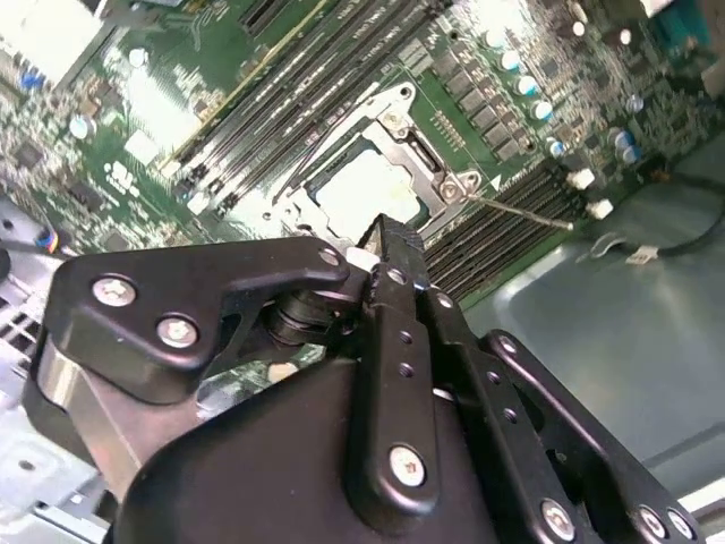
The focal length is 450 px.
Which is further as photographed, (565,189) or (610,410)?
(565,189)

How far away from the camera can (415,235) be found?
170 millimetres

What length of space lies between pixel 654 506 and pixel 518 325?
0.153 meters

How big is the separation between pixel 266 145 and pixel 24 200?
13.5cm

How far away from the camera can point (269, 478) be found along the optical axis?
0.061 meters

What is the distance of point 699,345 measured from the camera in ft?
0.533

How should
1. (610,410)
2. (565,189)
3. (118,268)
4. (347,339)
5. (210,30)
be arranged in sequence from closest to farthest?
1. (118,268)
2. (347,339)
3. (610,410)
4. (210,30)
5. (565,189)

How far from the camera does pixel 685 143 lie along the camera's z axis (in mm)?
228

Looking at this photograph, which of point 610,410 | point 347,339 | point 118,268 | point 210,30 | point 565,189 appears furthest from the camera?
point 565,189

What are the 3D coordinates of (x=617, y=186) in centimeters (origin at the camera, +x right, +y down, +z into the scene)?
(13.7, -4.4, 23.8)

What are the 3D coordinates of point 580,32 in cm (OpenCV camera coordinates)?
(9.6, -10.4, 19.5)

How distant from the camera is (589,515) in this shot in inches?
3.53

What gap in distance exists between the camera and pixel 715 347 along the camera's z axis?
0.158 m

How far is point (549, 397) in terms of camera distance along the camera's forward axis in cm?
10.8

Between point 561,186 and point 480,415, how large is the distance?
17.9 centimetres

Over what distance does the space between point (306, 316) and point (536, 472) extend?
0.201ft

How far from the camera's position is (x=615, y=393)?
0.171 metres

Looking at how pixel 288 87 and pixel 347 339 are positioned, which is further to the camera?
pixel 288 87

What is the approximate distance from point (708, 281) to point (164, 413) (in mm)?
202

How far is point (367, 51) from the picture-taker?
0.676 ft

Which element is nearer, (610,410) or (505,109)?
(610,410)

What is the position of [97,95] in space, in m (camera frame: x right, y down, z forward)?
(-0.126, -0.083, 0.213)

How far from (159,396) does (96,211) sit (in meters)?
0.209
